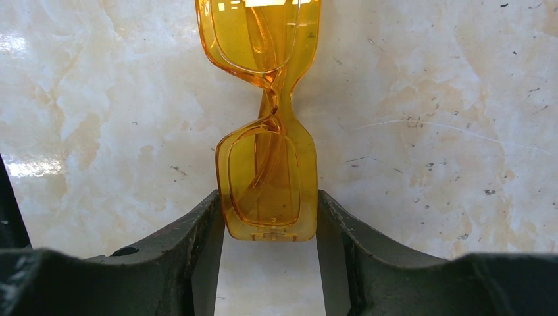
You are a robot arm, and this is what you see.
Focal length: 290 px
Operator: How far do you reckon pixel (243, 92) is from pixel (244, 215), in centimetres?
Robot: around 5.9 cm
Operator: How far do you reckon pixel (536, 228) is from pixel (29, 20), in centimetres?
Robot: around 28.5 cm
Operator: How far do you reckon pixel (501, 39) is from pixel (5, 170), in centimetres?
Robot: around 25.5 cm
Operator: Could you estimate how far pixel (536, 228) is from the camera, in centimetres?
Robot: around 16.6 cm
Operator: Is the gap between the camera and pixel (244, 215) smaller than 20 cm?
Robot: yes
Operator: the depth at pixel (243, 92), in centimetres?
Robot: around 13.8 cm
